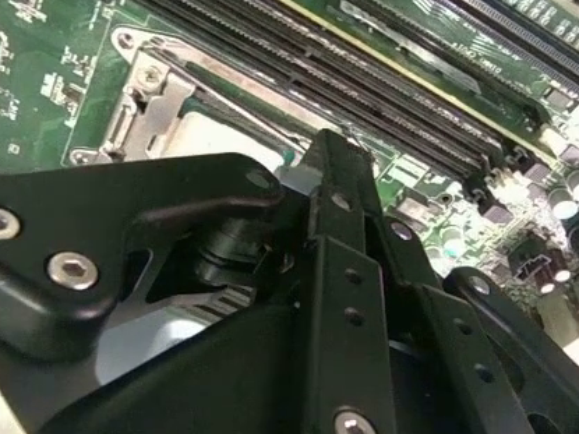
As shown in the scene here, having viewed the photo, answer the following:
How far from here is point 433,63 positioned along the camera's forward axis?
0.158 meters

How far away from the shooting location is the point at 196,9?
173 mm

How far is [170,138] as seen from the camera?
197mm

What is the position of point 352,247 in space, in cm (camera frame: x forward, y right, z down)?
(11.0, 1.2, 0.6)

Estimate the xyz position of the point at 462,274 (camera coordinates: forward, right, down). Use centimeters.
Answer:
(12.4, 3.9, 1.3)

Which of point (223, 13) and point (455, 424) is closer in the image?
point (455, 424)

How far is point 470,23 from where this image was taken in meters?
0.157

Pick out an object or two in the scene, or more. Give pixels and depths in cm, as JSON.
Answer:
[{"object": "socket", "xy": [154, 110], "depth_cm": 19.1}]

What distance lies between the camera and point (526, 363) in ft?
0.345

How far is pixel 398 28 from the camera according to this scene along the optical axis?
0.163 m

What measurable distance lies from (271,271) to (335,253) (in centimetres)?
2.3

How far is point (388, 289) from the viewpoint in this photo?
111mm

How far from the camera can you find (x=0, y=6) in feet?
0.594

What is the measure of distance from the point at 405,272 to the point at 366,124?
8.7cm

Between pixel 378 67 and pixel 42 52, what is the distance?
0.116 m

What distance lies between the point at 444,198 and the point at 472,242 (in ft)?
0.083

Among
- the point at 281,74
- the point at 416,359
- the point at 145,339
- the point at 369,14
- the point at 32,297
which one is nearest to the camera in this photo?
the point at 32,297

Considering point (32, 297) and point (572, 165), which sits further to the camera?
point (572, 165)
